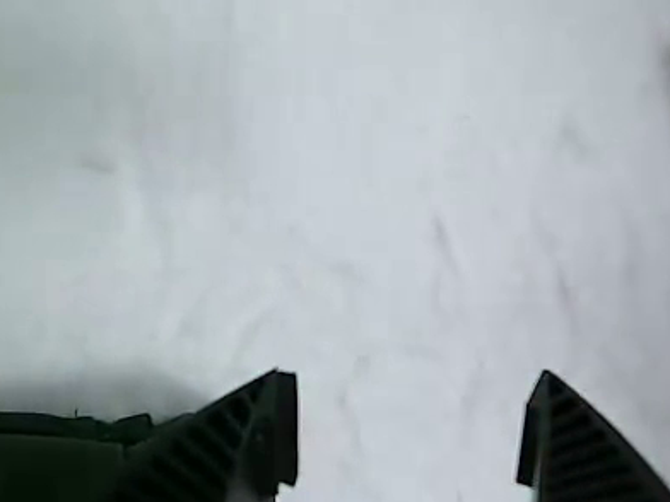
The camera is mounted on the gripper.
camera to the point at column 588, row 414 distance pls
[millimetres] Approximately 114 mm.
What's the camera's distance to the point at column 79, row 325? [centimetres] Roughly 22.4 cm from the viewpoint.
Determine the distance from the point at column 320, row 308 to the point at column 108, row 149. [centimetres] That's roughly 7.4 cm.
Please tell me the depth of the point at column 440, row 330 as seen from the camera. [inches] That's 8.7 in.
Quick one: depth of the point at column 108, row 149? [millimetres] Its depth is about 216 mm.
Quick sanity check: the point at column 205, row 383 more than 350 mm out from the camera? Nope.
